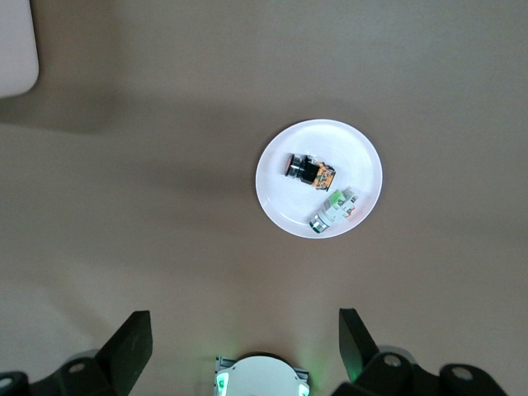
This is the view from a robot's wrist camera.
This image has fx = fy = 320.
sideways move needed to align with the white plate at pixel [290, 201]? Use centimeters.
About 5.3 centimetres right.
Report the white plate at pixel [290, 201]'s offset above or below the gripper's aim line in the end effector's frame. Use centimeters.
I'd say 1.7 centimetres up.
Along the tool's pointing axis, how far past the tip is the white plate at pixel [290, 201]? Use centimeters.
Roughly 33.6 centimetres.
